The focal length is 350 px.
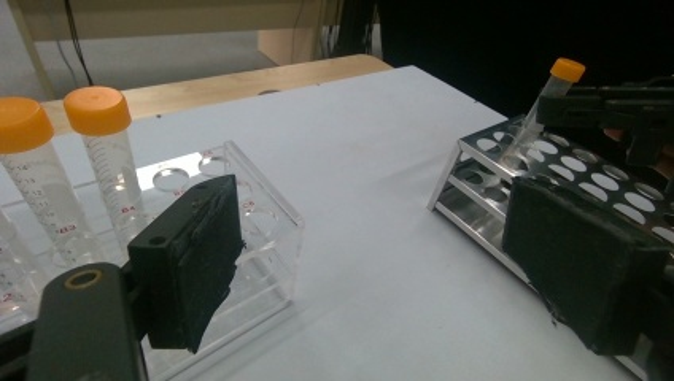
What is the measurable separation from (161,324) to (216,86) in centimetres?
42.7

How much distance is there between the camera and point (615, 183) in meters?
0.247

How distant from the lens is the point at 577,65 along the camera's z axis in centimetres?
26.0

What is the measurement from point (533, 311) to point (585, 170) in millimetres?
110

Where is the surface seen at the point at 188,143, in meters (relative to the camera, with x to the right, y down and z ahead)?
(-0.135, -0.043, 0.315)

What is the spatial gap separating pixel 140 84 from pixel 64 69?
16.42 inches

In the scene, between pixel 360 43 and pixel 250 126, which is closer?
pixel 250 126

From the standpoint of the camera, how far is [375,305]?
0.224 meters

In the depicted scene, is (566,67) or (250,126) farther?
(250,126)

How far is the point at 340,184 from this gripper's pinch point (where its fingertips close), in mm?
196

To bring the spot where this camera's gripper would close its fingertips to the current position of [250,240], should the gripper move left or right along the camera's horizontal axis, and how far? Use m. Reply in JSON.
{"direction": "left", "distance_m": 0.050}

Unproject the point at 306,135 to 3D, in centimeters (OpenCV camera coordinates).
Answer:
(-3.2, -5.7, 35.9)

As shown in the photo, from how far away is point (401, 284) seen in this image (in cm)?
24.0

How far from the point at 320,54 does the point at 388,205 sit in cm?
170.0

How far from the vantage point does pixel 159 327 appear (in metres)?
0.069

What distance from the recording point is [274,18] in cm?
157.3

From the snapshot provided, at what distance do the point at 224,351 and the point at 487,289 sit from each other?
18.2 centimetres

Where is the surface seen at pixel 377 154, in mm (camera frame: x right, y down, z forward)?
(42, -37, 354)

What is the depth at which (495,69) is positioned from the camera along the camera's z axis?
1074 millimetres

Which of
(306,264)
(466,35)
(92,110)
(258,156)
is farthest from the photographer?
(466,35)

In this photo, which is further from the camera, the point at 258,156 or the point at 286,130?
the point at 286,130

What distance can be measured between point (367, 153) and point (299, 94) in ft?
0.431

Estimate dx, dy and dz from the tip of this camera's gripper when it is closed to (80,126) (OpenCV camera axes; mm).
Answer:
(-108, -32, 17)

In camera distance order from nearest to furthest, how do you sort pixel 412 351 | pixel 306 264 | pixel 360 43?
pixel 412 351 → pixel 306 264 → pixel 360 43

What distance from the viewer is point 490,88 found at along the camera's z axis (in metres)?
1.107

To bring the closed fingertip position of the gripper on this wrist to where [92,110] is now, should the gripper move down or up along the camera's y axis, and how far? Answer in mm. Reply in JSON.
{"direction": "up", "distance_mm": 38}

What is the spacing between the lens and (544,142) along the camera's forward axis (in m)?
0.276
